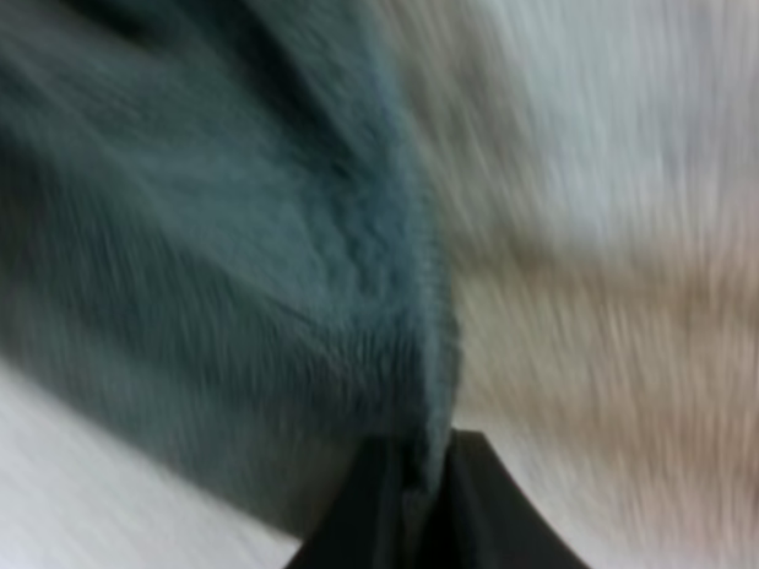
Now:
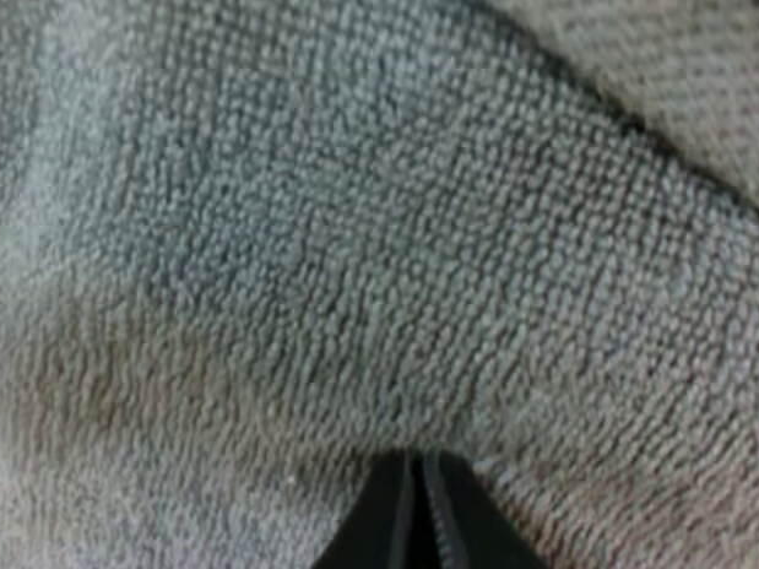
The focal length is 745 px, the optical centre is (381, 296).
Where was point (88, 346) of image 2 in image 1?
out of view
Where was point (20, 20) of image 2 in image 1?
out of view
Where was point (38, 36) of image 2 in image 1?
out of view
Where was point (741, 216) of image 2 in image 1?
out of view
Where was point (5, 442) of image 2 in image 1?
out of view
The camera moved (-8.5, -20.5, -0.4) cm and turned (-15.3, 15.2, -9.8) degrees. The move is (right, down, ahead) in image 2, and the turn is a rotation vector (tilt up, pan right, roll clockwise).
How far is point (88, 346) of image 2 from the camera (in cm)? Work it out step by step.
Match in image 1: out of view, so can't triangulate
Depth ≈ 12.2 cm
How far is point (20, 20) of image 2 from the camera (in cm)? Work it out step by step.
Match in image 1: out of view, so can't triangulate
Depth ≈ 10.9 cm
